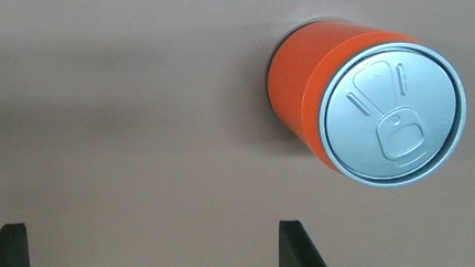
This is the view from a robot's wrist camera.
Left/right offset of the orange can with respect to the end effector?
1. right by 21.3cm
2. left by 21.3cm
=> 1
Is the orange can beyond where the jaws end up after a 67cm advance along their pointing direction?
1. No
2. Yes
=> 1
